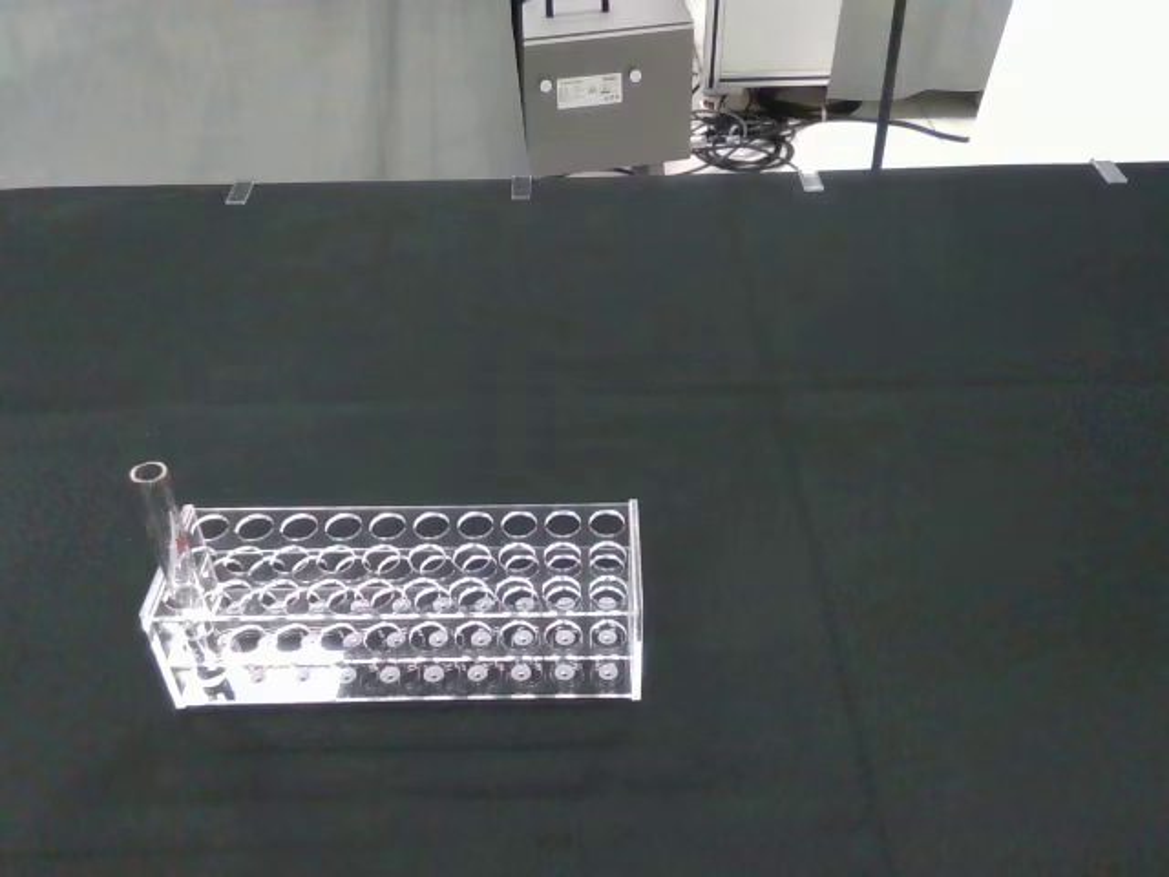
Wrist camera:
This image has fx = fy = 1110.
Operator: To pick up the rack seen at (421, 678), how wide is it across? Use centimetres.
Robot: Maybe 10.4 centimetres.
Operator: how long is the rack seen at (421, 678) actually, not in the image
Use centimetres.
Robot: 25.1 centimetres end to end.
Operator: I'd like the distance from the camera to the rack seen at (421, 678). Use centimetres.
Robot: I'd estimate 61.0 centimetres.
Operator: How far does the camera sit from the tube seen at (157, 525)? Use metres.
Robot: The tube seen at (157, 525) sits about 0.540 metres away.
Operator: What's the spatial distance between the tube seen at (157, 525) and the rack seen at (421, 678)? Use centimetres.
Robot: Roughly 16.2 centimetres.
